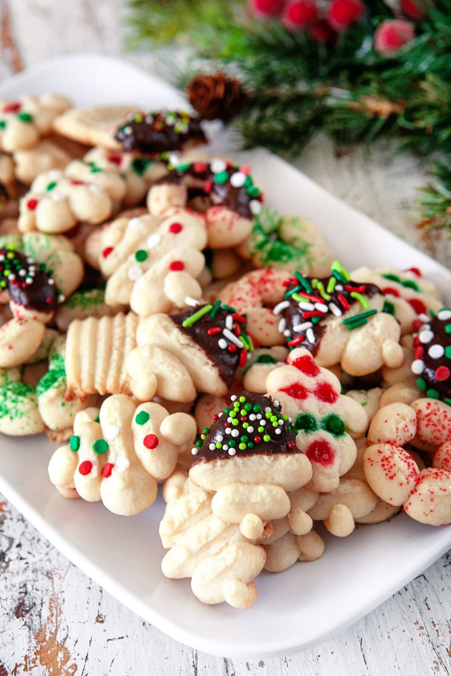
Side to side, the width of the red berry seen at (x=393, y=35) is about 2.1 centimetres.
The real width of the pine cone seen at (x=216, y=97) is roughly 2.8 centimetres.
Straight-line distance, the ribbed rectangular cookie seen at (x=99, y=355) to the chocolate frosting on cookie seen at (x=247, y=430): 7.0 centimetres.
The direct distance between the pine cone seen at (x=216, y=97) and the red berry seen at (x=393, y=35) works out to 9.0 centimetres.
